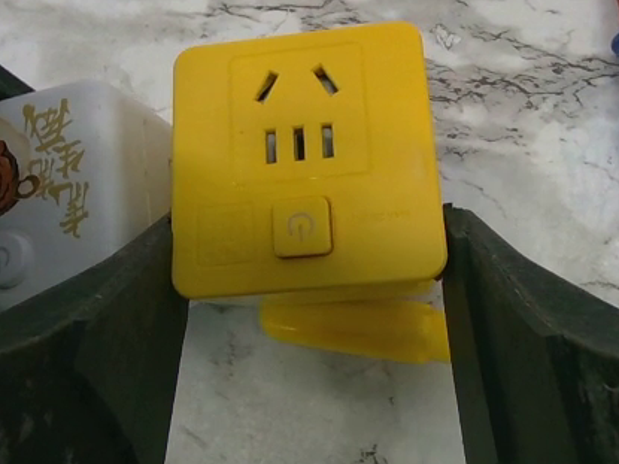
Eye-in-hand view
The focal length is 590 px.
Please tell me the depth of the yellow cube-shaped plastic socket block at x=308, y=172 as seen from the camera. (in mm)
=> 126
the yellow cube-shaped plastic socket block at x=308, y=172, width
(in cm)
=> 5.8
